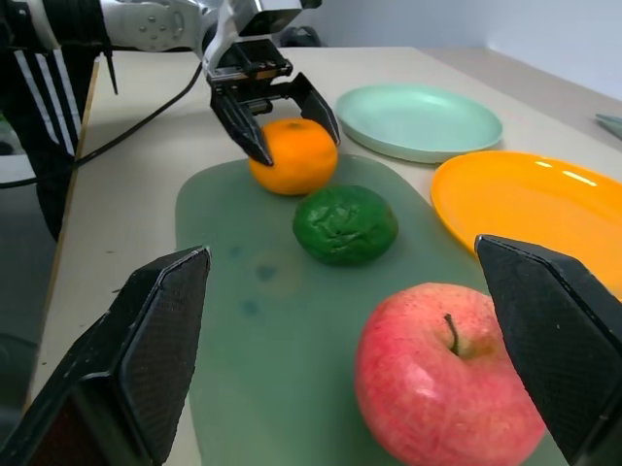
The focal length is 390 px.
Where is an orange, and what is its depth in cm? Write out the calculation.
Location: (303, 149)
Endpoints: (293, 118), (293, 194)
Apparent span = 194 - 118 = 76 px
Physical span ≈ 6.3 cm
Depth = focal length * physical span / apparent span = 390 * 6.3 / 76 = 32.3 cm
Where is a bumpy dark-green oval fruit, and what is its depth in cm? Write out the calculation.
Location: (344, 223)
Endpoints: (293, 225), (397, 225)
Apparent span = 397 - 293 = 104 px
Physical span ≈ 7.3 cm
Depth = focal length * physical span / apparent span = 390 * 7.3 / 104 = 27.4 cm
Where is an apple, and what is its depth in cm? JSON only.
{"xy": [443, 398], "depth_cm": 12.9}
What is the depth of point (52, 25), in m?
0.315
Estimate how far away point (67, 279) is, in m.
0.250
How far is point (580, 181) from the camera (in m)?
0.366
